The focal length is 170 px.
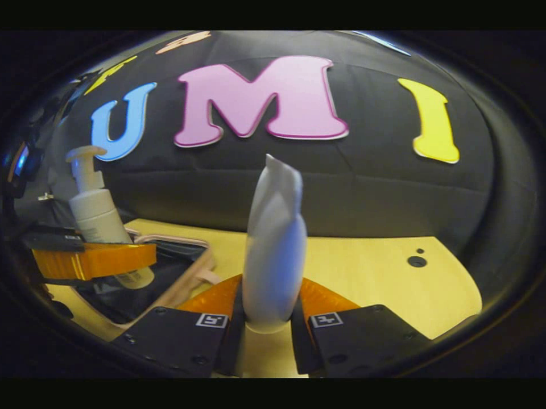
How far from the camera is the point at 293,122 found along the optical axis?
0.993ft

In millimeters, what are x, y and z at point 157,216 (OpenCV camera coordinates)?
(-414, 38, 516)

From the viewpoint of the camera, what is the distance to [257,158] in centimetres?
35.6

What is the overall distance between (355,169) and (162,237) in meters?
0.511

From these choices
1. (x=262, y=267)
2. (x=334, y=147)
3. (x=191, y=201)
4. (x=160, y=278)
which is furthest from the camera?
(x=191, y=201)

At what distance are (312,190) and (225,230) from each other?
0.292m

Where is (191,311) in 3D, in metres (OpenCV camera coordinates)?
(-0.045, 0.067, 0.069)

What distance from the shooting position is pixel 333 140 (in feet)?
1.027

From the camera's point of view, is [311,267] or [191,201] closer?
[311,267]

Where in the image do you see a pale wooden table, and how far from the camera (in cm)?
(379,283), 26.2 cm

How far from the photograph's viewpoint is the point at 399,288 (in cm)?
23.4

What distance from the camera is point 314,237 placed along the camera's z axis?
46.5cm

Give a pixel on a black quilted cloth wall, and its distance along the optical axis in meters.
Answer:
(368, 187), 0.361 meters

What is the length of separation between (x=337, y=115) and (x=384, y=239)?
0.413m

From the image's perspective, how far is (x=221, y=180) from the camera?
0.396 meters

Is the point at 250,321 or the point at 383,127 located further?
the point at 383,127

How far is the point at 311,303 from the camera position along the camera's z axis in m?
0.086

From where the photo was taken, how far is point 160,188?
0.425 m

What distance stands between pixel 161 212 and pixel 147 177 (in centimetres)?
15.7
